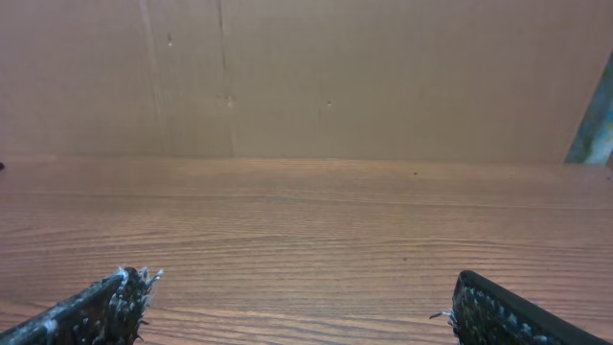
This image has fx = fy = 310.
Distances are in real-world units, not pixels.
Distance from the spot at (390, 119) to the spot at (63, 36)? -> 628 millimeters.
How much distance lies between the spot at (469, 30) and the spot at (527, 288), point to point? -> 424 millimeters.
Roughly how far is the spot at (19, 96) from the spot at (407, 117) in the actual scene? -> 772 millimeters.
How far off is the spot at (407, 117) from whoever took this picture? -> 600 millimeters.
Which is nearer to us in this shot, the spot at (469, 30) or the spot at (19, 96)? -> The spot at (469, 30).
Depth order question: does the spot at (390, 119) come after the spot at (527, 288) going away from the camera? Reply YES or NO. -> YES.
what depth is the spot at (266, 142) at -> 635 millimeters.
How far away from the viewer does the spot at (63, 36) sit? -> 566 millimeters.
